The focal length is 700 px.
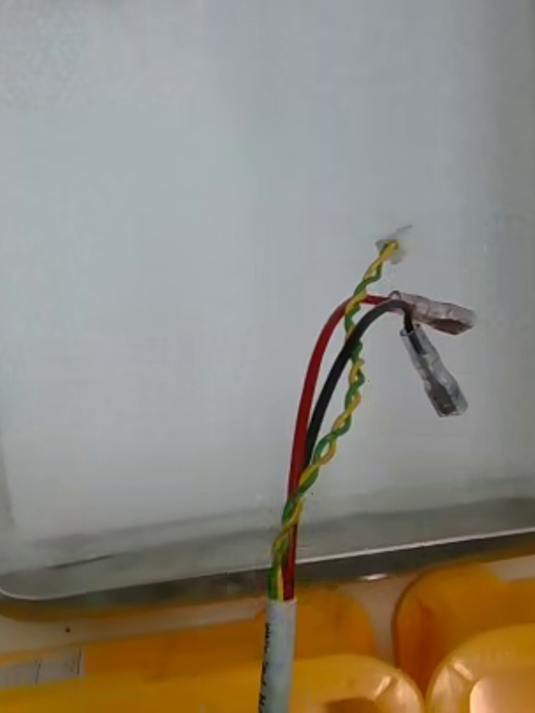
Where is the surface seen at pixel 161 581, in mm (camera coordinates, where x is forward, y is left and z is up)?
(245, 39, -82)

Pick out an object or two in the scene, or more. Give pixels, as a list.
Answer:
- cable (315,456)

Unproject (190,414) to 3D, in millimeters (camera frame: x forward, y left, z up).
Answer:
(263, 29, -22)

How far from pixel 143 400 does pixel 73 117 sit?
0.101 metres

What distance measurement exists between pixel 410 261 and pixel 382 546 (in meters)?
0.105

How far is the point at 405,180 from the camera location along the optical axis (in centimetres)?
25.7

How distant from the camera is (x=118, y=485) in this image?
26.4 cm

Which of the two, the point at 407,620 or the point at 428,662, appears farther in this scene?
the point at 407,620

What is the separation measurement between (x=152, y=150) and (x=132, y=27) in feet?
0.130

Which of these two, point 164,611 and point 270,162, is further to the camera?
point 164,611

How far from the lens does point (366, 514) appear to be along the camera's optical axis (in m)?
0.266

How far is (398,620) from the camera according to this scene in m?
0.277

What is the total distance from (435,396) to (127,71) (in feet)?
0.523

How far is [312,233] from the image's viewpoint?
0.844 feet

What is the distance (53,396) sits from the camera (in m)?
0.259

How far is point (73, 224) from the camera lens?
0.253 metres

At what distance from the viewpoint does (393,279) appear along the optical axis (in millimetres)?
261

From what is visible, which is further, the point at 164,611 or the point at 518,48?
the point at 164,611
